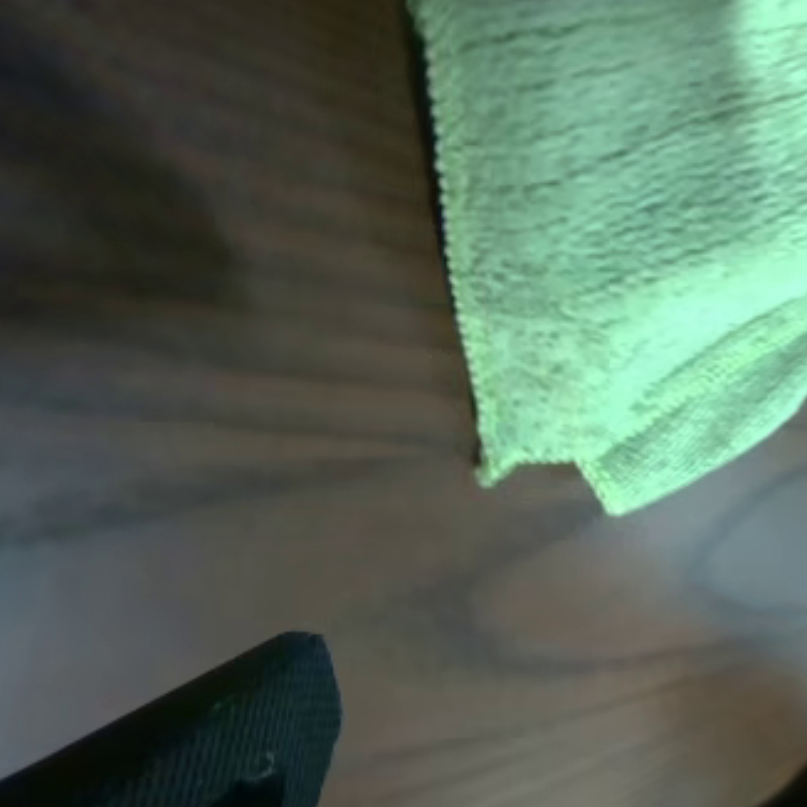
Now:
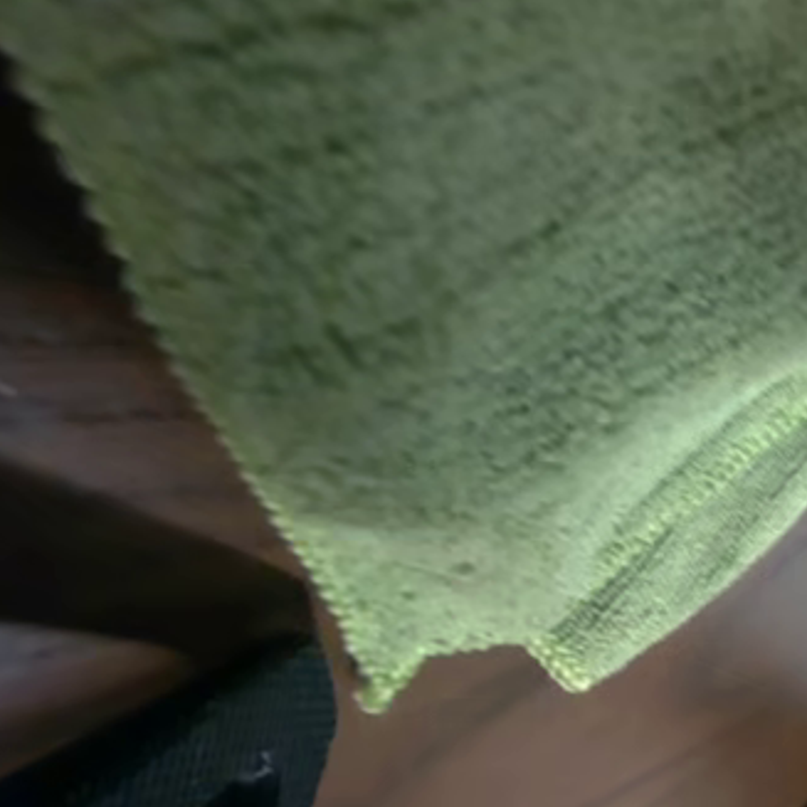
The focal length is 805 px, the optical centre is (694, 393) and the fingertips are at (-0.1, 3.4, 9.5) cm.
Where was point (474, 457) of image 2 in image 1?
[574, 275]
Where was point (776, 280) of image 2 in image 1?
[748, 209]
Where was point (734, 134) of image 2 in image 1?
[722, 117]
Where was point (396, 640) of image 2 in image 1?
[504, 435]
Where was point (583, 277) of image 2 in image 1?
[636, 185]
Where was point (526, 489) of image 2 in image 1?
[600, 304]
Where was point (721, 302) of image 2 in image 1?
[715, 216]
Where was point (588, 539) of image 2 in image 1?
[628, 379]
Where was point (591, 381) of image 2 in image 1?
[637, 248]
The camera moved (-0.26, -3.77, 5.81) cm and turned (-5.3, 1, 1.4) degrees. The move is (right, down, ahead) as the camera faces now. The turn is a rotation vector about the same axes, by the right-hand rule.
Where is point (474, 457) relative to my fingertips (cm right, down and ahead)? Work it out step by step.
Same point in image 1: (574, 275)
Lens distortion: small
Corrected for the turn = (574, 275) rotated by (5.3, -1, -1.4) degrees = (553, 200)
Parallax in y = 200 - 457 = -257 px
Pixels from centre = 200 - 393 = -193 px
Depth = (focal length · move down - pixels from centre · move ahead) / parallax = (805 · (-3.77) - (-193) · 5.81) / (-257) = (-3034.85 - (-1121.33)) / (-257) = -1913.52 / (-257) = 7.4 cm
Right of the camera = (x - centre x) · depth / focal length = (474 - 694) · 7.4 / 805 = -2.0 cm
Down from the camera = (y - centre y) · depth / focal length = (457 - 393) · 7.4 / 805 = 0.6 cm
Offset = (right, down, depth) - fingertips = (-2.0, 0.6, 7.4) - (-0.1, 3.4, 9.5) = (-1.9, -2.8, -2.1) cm
Would closing now pinch that exact spot? no
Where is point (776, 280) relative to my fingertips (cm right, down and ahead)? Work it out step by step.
Same point in image 1: (748, 209)
Lens distortion: small
Corrected for the turn = (748, 209) rotated by (5.3, -1, -1.4) degrees = (730, 128)
Parallax in y = 128 - 280 = -152 px
Pixels from centre = 128 - 393 = -265 px
Depth = (focal length · move down - pixels from centre · move ahead) / parallax = (805 · (-3.77) - (-265) · 5.81) / (-152) = (-3034.85 - (-1539.65)) / (-152) = -1495.2 / (-152) = 9.8 cm
Right of the camera = (x - centre x) · depth / focal length = (776 - 694) · 9.8 / 805 = 1.0 cm
Down from the camera = (y - centre y) · depth / focal length = (280 - 393) · 9.8 / 805 = -1.4 cm
Offset = (right, down, depth) - fingertips = (1.0, -1.4, 9.8) - (-0.1, 3.4, 9.5) = (1.1, -4.8, 0.3) cm
Would closing now pinch that exact spot? no
